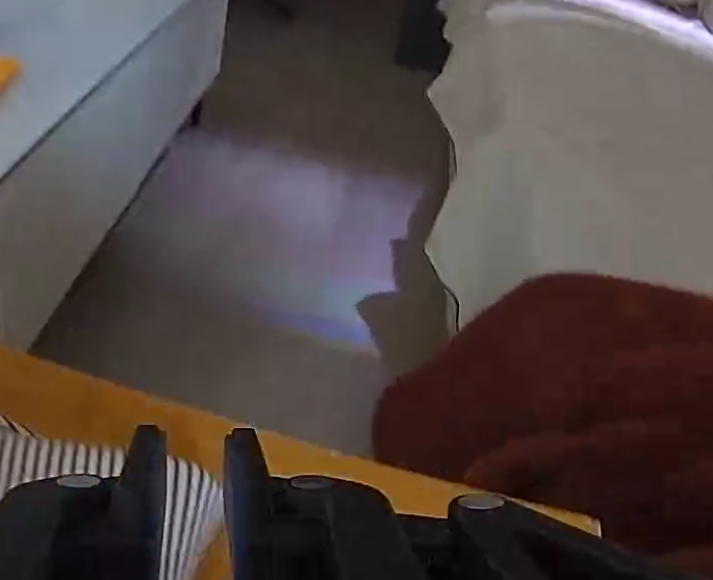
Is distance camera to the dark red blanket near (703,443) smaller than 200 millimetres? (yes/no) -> No
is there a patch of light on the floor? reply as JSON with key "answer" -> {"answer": "yes"}
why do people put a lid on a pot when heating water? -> It keeps the heat in so the water boils faster.
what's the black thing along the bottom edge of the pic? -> the gripper's jaws
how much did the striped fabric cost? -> I can't tell the price of the striped fabric from a photo.
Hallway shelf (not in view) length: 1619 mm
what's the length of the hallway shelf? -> 1619 mm
